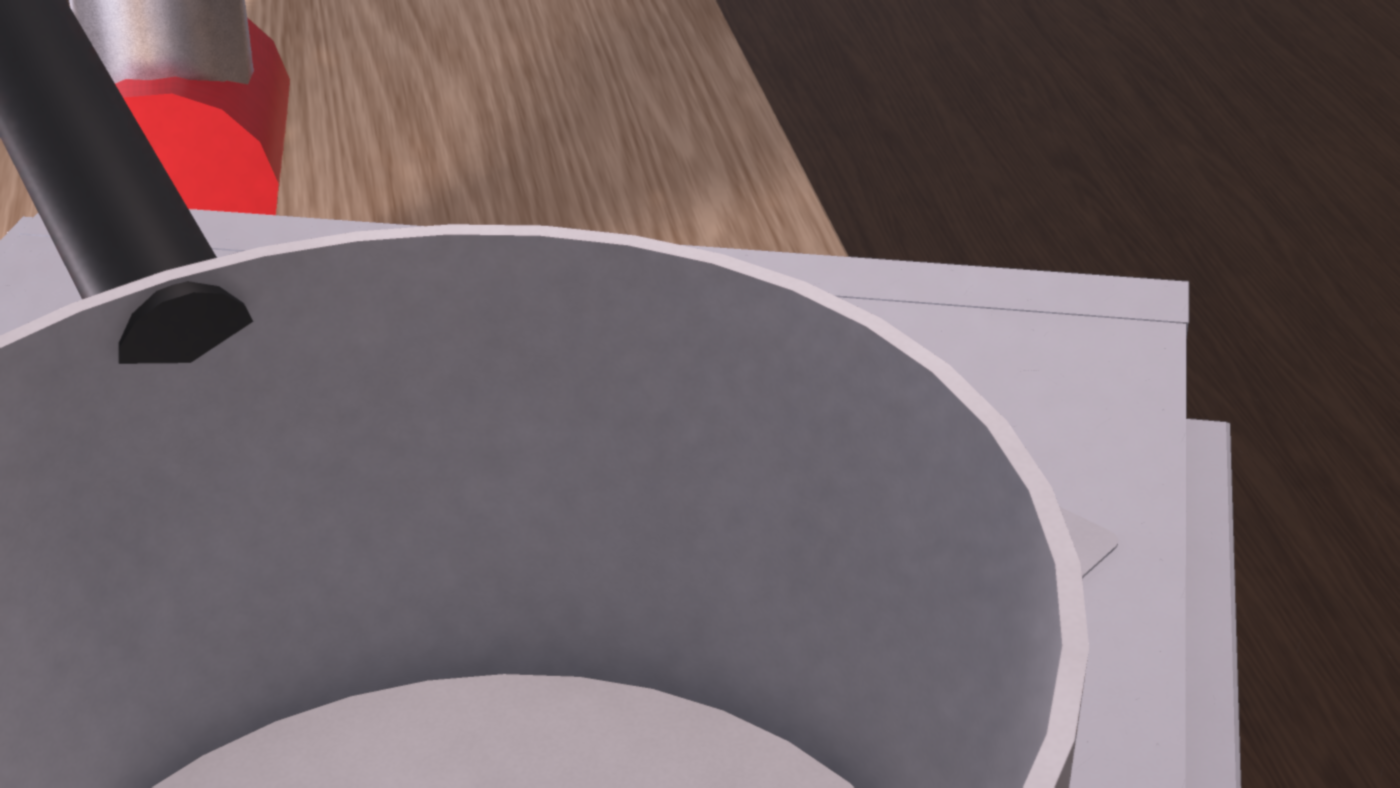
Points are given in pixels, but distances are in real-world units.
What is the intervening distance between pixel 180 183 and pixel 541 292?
65.2 centimetres

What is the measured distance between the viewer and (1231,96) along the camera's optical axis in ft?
8.70

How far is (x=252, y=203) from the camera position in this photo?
0.93 meters

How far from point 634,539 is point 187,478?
0.243 feet

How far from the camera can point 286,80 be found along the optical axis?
100.2cm

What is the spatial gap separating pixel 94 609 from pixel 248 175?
633 millimetres

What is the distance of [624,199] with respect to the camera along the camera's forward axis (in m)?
1.19

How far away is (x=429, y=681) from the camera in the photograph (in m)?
0.35

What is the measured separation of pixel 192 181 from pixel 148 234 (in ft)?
2.09

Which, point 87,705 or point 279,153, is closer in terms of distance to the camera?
point 87,705

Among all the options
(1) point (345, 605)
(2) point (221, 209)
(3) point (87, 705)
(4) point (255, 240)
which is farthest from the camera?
(2) point (221, 209)

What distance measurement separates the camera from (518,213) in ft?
3.87

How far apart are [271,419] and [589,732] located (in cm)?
7.9

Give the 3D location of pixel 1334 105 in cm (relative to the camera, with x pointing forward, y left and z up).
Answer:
(261.9, -85.6, 38.9)

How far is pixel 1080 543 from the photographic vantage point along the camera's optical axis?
381 mm

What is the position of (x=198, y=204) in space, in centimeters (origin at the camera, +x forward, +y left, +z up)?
(92.2, 23.8, 9.0)

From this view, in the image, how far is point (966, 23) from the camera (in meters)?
2.87

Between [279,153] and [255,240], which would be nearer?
[255,240]

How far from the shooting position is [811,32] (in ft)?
9.41

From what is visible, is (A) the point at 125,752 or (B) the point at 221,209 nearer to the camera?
(A) the point at 125,752

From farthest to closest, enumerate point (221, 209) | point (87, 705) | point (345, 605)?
1. point (221, 209)
2. point (345, 605)
3. point (87, 705)

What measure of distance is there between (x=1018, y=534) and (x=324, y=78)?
3.790 feet

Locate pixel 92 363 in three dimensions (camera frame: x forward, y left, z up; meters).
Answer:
(0.292, 0.091, 0.005)
